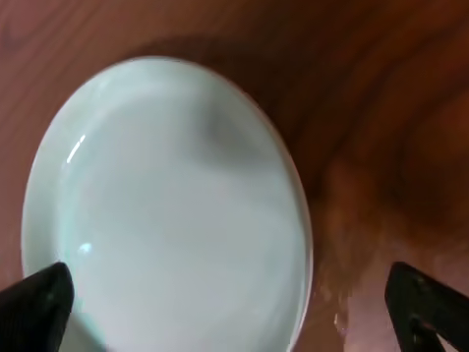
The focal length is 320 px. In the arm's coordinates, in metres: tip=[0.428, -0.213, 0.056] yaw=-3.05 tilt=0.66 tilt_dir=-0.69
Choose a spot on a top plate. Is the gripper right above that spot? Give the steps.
Top plate: at (168, 204)
Going straight down, the gripper lands at: (282, 254)
Offset right in the image ≈ -0.066 m
Offset up in the image ≈ 0.019 m
Image right, in the arm's axes = (cos(yaw), sin(yaw)) = (cos(-3.05), sin(-3.05)) = (-0.996, -0.091)
Image up, in the arm's axes = (-sin(yaw), cos(yaw)) = (0.091, -0.996)
Move = offset right · image right + offset up · image up = -0.066 · (-0.996, -0.091) + 0.019 · (0.091, -0.996) = (0.067, -0.013) m
Goal = tip + move = (0.428, -0.213) + (0.067, -0.013) = (0.495, -0.226) m
Distance to move = √(0.067² + (-0.013)²) = 0.068 m
Lined up (within 0.02 m)? 0.068 ≥ 0.02, so no
